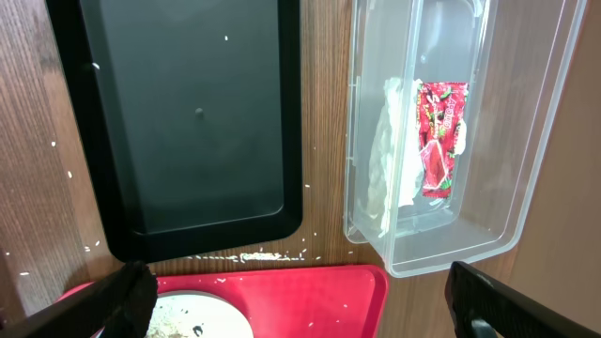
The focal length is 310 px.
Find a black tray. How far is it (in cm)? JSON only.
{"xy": [188, 122], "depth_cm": 29.6}
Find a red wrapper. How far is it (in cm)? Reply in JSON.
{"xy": [439, 136], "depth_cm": 34.4}
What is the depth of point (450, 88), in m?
0.335
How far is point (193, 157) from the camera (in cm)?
30.8
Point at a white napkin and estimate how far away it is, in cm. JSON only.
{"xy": [385, 161], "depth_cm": 30.3}
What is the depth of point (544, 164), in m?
0.492
